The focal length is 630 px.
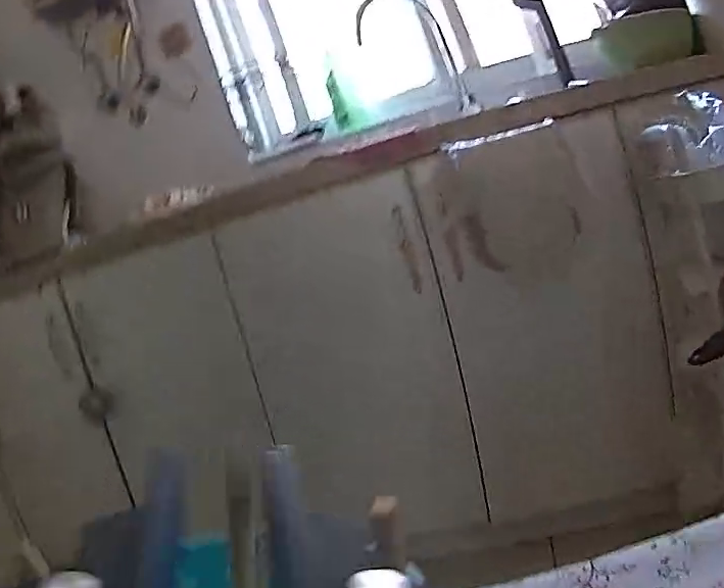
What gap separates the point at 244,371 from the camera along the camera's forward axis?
3.732 ft

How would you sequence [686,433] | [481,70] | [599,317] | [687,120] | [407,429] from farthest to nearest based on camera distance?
[481,70]
[407,429]
[599,317]
[686,433]
[687,120]

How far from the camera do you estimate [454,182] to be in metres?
0.933

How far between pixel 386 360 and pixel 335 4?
105.2 cm

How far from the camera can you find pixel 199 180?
1.654m

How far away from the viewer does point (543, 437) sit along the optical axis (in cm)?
105.4

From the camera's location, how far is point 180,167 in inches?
65.20

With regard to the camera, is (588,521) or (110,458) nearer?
(588,521)

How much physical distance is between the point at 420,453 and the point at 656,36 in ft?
2.822

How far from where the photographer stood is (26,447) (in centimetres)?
126.5

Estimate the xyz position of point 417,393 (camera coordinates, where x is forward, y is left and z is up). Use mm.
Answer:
(1085, -98, -171)

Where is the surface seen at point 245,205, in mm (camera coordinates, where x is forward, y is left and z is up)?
(1087, 202, 156)

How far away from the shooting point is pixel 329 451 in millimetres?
1136

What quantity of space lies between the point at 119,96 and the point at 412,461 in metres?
1.277

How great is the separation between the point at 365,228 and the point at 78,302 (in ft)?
1.975

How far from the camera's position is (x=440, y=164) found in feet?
3.215

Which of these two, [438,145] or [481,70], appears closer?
[438,145]

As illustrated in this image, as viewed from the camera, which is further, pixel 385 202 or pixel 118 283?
pixel 118 283

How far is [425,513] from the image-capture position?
1.127 meters

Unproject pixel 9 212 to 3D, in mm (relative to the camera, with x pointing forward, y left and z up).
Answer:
(1608, 1009, 247)

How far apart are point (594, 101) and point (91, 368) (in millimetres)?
1078

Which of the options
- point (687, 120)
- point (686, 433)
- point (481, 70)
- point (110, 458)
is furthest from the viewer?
point (481, 70)

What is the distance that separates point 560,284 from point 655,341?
0.649 feet
